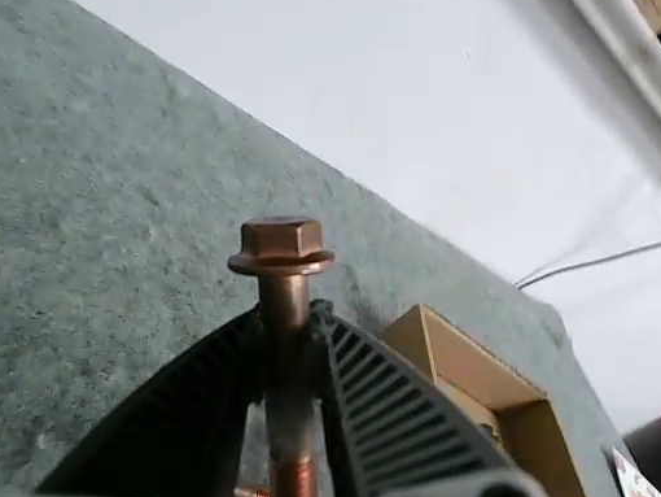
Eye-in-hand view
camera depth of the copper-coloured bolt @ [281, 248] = 107 mm
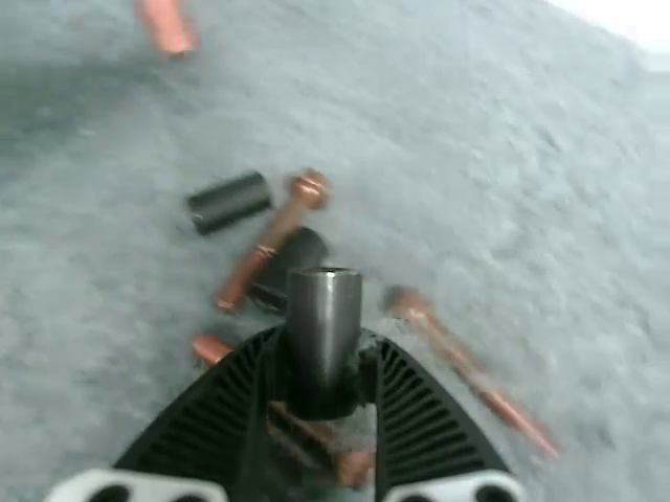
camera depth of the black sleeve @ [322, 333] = 115 mm
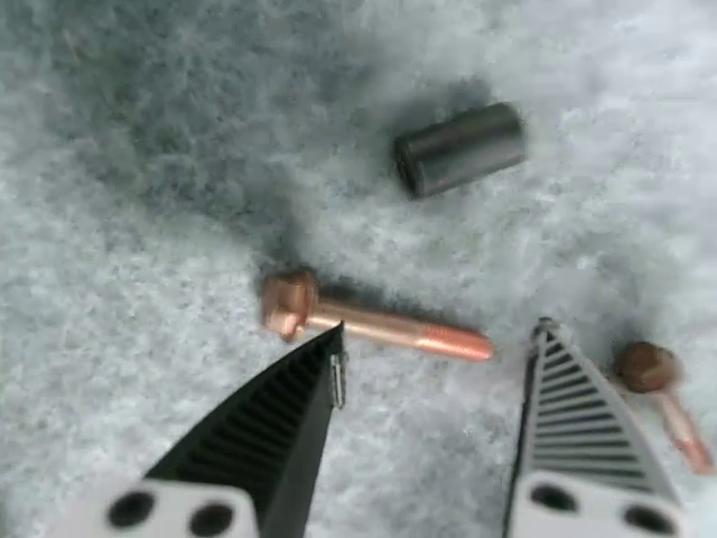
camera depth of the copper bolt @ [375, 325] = 146 mm
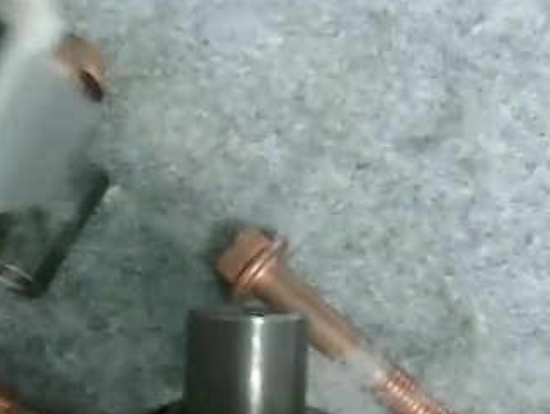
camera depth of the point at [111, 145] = 196 mm
